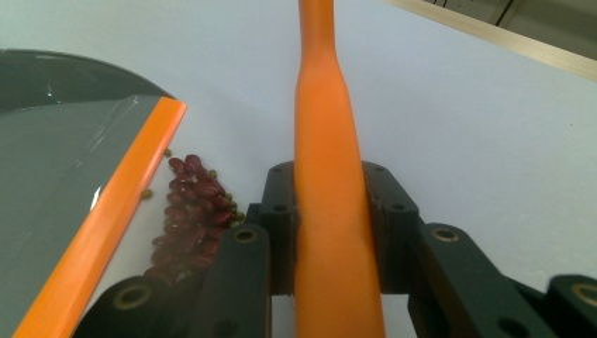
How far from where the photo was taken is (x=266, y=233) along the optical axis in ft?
0.236

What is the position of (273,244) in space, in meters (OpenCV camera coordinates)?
(-0.006, 0.019, 0.078)

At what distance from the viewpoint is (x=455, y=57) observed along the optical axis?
280 millimetres

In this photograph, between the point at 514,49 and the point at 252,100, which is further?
the point at 514,49

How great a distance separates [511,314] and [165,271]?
12.8 centimetres

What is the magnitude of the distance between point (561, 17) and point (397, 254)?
1450 mm

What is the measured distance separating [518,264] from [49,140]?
0.269m

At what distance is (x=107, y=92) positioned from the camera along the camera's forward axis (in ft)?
0.684

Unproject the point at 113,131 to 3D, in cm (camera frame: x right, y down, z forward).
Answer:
(-11.4, -2.3, 18.7)

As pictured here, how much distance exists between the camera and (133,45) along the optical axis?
0.247 m

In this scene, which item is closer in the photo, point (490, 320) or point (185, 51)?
point (490, 320)

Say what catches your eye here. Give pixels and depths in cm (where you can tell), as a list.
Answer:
- lip (106,217)
- orange brush handle (327,183): 9.2 cm

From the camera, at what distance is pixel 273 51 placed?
26.0 cm

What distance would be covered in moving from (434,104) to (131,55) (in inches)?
9.36

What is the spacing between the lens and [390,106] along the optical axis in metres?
0.226

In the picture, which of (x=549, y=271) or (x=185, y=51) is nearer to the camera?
(x=549, y=271)

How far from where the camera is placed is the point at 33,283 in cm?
13.0

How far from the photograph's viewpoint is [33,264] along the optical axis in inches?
5.31
